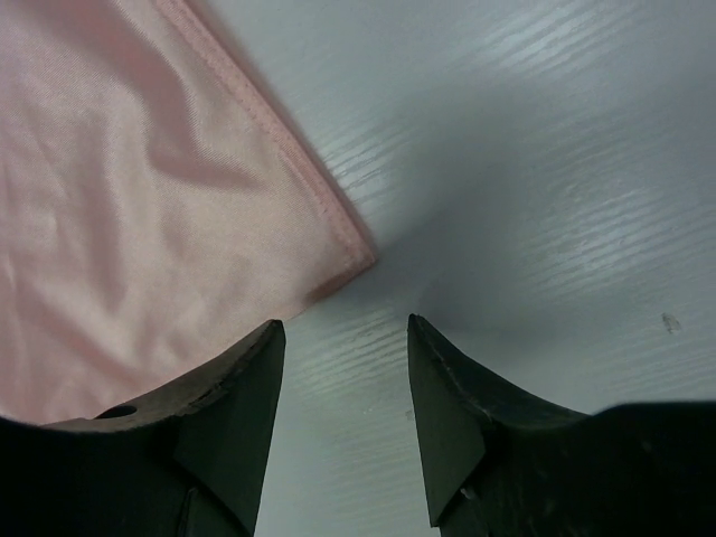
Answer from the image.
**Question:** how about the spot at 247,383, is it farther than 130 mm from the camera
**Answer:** No

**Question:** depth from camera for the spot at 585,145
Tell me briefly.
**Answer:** Depth: 124 mm.

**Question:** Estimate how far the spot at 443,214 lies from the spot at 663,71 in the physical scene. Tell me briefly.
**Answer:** That's roughly 68 mm.

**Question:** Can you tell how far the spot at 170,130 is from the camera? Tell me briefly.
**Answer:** I'd say 155 mm.

